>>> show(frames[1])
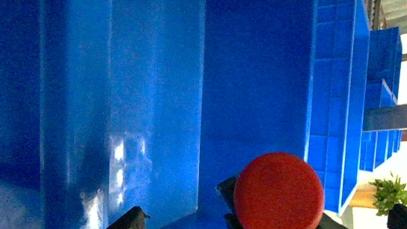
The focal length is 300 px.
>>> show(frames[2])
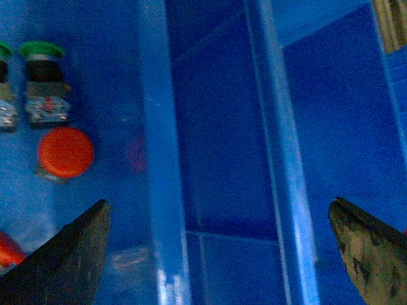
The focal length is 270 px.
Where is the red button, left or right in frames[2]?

left

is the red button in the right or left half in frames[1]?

right

